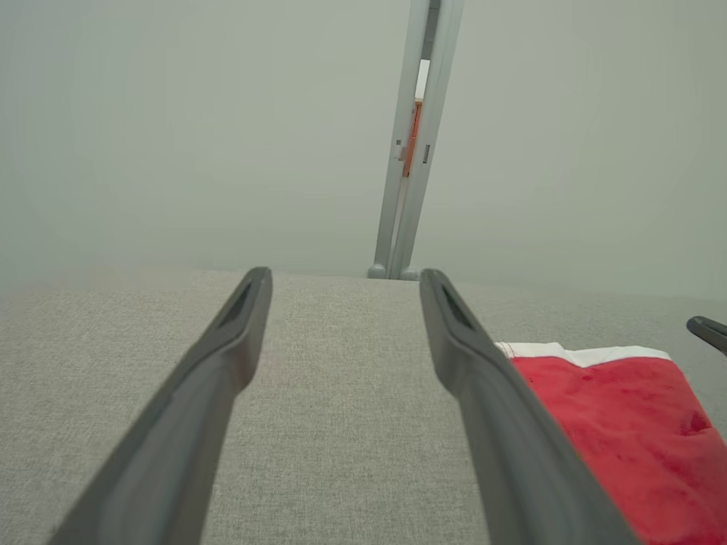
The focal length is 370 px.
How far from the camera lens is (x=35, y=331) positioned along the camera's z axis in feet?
1.03

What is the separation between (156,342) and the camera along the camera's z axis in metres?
0.32

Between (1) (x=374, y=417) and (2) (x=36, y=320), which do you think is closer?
(1) (x=374, y=417)

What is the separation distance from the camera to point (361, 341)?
13.89 inches

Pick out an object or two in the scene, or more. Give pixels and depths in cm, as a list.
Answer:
- garment (636, 431): 23.7 cm

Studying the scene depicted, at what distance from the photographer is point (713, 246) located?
917 mm

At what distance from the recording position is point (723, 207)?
87.0 centimetres

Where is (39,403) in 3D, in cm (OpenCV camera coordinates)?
(-23.5, 9.6, 24.6)

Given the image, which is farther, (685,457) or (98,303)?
(98,303)

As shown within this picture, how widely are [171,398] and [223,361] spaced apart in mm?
12

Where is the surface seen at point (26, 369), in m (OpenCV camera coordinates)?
(-0.271, 0.079, 0.272)

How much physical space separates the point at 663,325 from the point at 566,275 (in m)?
0.45

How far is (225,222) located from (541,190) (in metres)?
0.66

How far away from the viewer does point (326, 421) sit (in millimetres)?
266

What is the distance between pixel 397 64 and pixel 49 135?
648mm

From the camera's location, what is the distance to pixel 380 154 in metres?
0.72

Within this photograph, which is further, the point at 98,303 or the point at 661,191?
the point at 661,191

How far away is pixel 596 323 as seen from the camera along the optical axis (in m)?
0.45
